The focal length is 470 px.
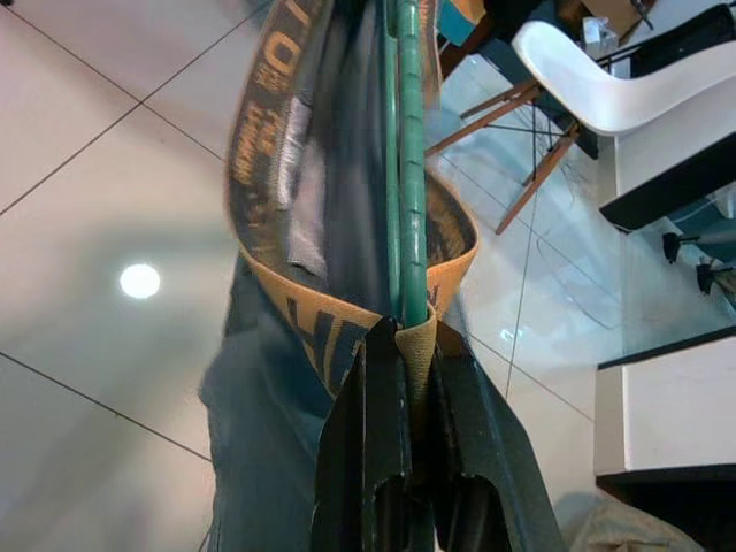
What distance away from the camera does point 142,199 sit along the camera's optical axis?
35.99 inches

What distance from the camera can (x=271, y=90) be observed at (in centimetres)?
19.2

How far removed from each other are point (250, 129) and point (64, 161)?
2.839 feet

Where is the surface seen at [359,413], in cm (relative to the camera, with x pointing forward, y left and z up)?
(7.2, 0.1, -2.2)

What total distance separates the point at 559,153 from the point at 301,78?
1253 millimetres

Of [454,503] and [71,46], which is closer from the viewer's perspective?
[454,503]

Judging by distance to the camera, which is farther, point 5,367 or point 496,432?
point 5,367

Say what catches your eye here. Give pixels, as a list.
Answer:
- green hanger (405, 173)

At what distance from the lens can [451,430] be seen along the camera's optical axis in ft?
0.229

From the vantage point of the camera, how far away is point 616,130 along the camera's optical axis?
1.101m

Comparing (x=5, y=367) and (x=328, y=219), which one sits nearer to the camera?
(x=328, y=219)

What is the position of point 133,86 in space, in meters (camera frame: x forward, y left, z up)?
(0.996, 0.505, 0.399)

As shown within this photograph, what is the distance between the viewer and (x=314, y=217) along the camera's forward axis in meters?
0.166

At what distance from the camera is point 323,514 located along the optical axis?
0.066m

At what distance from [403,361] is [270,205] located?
114 mm

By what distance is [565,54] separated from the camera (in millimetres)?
1322

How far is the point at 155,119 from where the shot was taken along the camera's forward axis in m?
0.994

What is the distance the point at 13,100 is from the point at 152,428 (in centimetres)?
65.6
